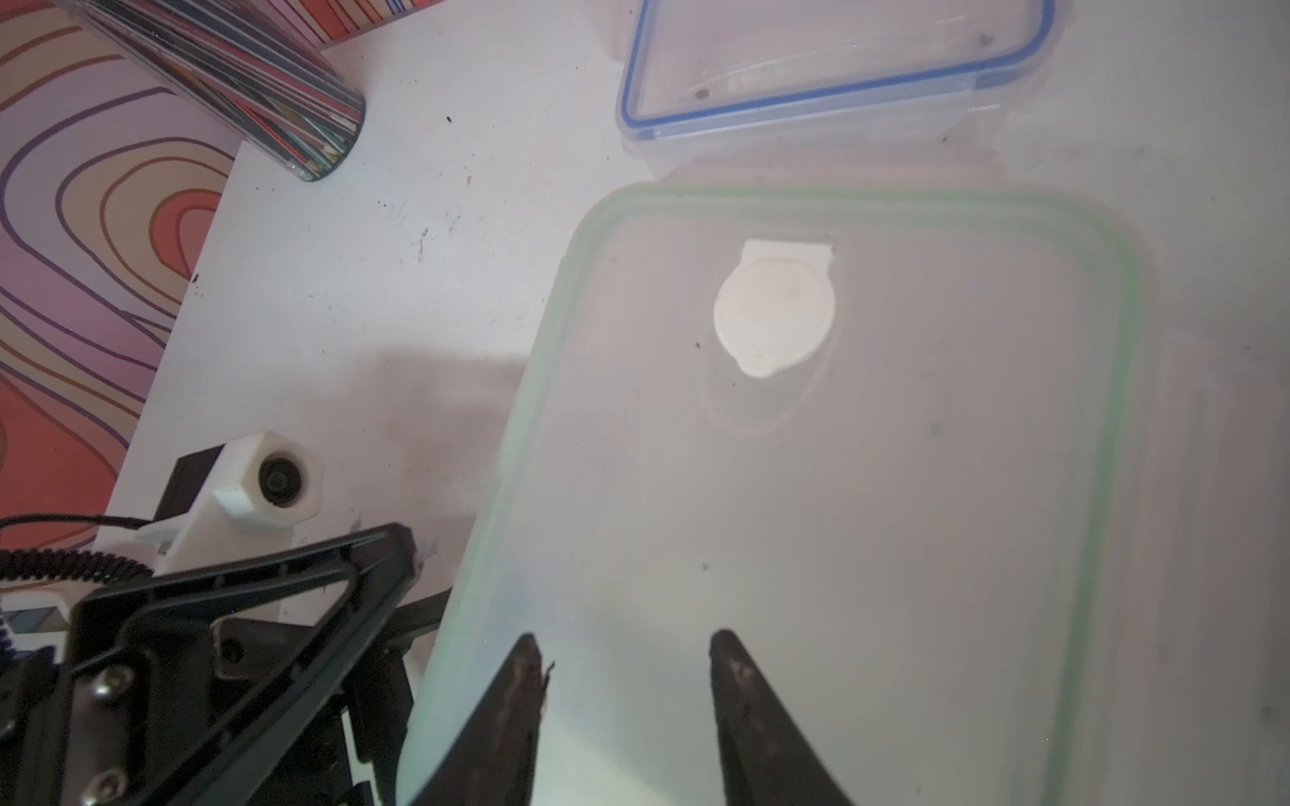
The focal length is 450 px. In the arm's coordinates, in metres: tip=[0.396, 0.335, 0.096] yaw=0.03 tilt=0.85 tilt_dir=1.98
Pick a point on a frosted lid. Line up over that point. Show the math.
Frosted lid: pixel (727, 62)
Where the gripper would land: (714, 616)
Gap right in the image ~ 0.021 m
Gap up in the image ~ 0.240 m
Image right, in the arm's axes = (cos(yaw), sin(yaw)) = (cos(0.03), sin(0.03)) = (1.000, 0.030)
Image up, in the arm's axes = (-sin(yaw), cos(yaw)) = (-0.030, 1.000)
Move = gap right * image right + gap up * image up = 0.021 * (1.000, 0.030) + 0.240 * (-0.030, 1.000) = (0.014, 0.241) m
Target = tip + move = (0.396, 0.335) + (0.014, 0.241) = (0.410, 0.576) m
Distance to move = sqrt(0.014**2 + 0.241**2) = 0.241 m
Already lined up (within 0.02 m)? 0.241 >= 0.02, so no
